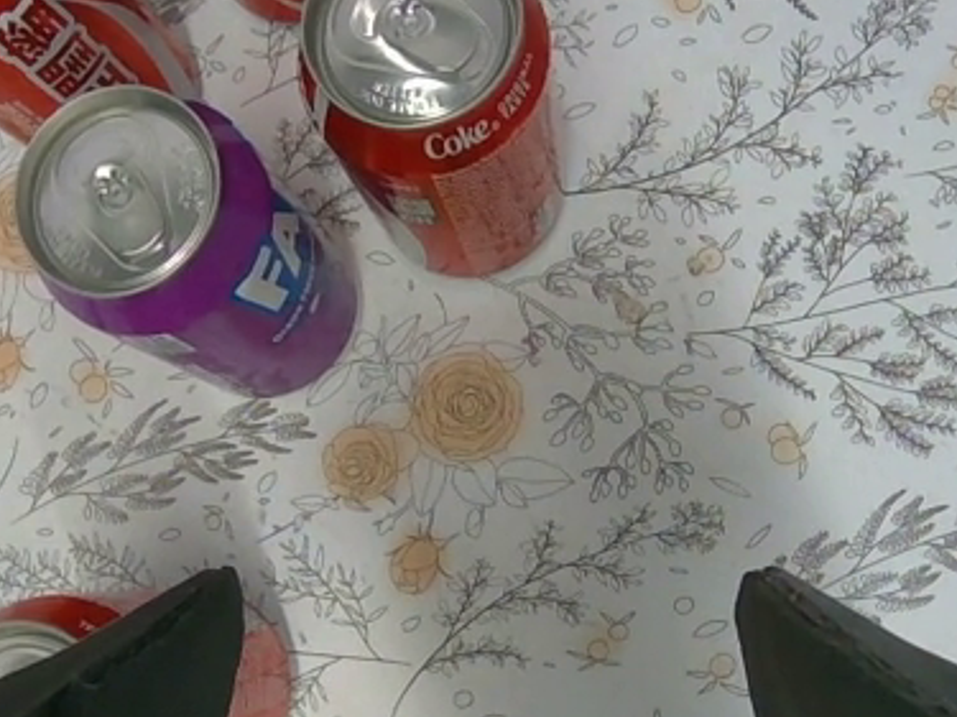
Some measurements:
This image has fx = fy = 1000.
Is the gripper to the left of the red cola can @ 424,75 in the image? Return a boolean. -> false
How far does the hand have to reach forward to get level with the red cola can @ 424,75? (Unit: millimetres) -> 141
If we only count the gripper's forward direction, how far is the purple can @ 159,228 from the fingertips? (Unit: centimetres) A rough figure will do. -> 12
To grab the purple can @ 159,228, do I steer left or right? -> left
